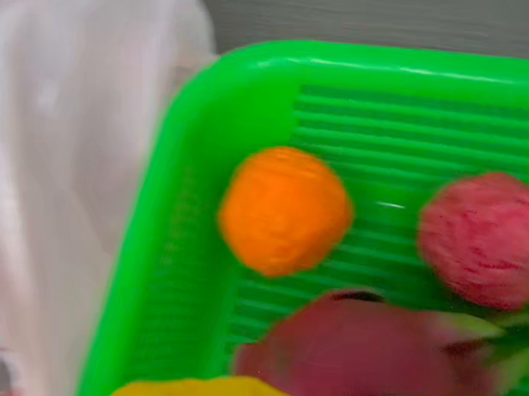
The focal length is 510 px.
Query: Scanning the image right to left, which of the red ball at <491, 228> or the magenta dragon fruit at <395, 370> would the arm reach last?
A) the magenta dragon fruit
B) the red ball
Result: A
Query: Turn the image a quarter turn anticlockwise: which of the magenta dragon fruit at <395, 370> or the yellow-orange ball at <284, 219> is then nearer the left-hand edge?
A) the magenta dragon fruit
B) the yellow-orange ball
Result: B
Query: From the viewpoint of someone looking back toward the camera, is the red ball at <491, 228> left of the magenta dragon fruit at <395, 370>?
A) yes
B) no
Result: A
